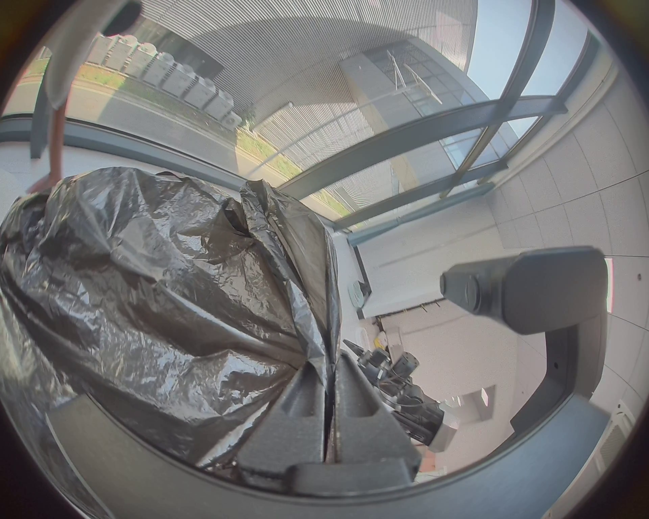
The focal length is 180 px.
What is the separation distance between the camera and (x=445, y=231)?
2.42 metres

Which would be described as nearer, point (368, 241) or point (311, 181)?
point (311, 181)

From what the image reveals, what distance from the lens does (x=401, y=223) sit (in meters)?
2.65

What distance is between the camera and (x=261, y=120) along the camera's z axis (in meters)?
0.65

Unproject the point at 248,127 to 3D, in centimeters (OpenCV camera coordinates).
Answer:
(-36.0, -62.4, 66.2)

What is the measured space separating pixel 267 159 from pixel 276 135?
6.84 inches

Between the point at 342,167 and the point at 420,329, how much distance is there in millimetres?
3035

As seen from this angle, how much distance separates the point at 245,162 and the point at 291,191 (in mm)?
397

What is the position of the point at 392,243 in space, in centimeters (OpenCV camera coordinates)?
(109.5, -27.6, 274.7)

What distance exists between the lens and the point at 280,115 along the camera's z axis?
658 mm

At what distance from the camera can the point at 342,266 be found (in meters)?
2.25

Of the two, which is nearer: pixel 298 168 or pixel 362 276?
pixel 298 168

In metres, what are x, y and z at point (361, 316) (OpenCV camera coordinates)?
(0.479, 0.741, 2.238)

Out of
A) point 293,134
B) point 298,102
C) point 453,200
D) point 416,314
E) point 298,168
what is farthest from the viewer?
point 416,314

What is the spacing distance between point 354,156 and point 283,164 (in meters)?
0.46

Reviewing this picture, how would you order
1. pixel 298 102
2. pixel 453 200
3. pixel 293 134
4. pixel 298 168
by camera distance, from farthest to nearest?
pixel 453 200 → pixel 298 168 → pixel 293 134 → pixel 298 102

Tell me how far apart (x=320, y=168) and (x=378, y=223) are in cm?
186.4

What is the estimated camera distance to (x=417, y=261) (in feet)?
8.39

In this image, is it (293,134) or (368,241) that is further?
(368,241)

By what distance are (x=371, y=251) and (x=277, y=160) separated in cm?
223.3

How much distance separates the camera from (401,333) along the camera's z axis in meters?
2.97

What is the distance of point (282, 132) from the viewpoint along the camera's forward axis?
77.4 cm

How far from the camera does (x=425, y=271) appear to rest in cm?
249.6
